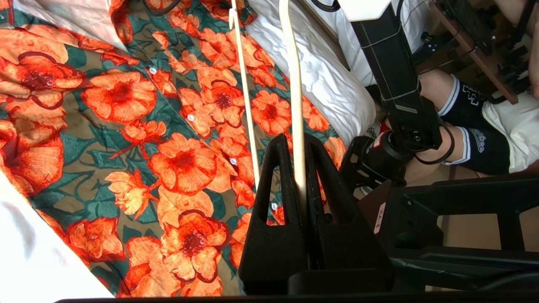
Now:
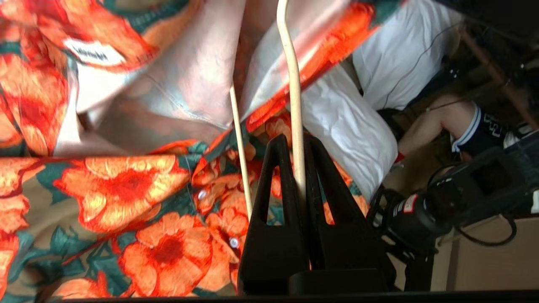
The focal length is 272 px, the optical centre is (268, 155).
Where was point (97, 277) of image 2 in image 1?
[134, 173]
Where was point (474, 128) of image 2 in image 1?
[454, 98]
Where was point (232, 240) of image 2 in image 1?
[232, 159]
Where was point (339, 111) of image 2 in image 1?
[319, 72]
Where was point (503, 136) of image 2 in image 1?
[481, 105]
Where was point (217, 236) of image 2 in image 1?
[220, 155]
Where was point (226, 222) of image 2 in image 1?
[227, 147]
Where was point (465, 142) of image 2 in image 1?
[447, 112]
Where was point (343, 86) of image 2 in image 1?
[323, 53]
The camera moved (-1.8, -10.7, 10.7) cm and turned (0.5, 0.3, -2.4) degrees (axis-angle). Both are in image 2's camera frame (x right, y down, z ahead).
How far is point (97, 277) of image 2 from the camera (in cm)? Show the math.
Match in image 1: (134, 173)
Lens distortion: small
With the camera's turn undone = (134, 173) rotated by (-0.5, -0.3, 2.4) degrees = (131, 170)
Parallax in y = 170 - 277 = -107 px
Pixels from centre = 170 - 155 = 15 px
Depth = (focal length * move down - pixels from centre * move ahead) / parallax = (272 * (-10.7) - 15 * 10.7) / (-107) = (-2910.4 - 160.5) / (-107) = -3070.9 / (-107) = 28.7 cm
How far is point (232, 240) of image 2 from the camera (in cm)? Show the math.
Match in image 1: (232, 159)
Lens distortion: small
With the camera's turn undone = (232, 159) rotated by (-0.5, -0.3, 2.4) degrees = (230, 160)
Parallax in y = 160 - 240 = -80 px
Pixels from centre = 160 - 155 = 5 px
Depth = (focal length * move down - pixels from centre * move ahead) / parallax = (272 * (-10.7) - 5 * 10.7) / (-80) = (-2910.4 - 53.5) / (-80) = -2963.9 / (-80) = 37.0 cm
